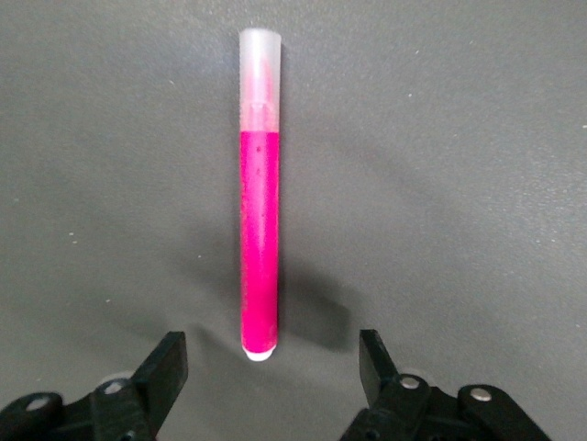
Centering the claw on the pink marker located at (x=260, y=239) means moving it 5 millimeters left and 57 millimeters up.
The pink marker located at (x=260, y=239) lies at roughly 147 millimeters from the camera.
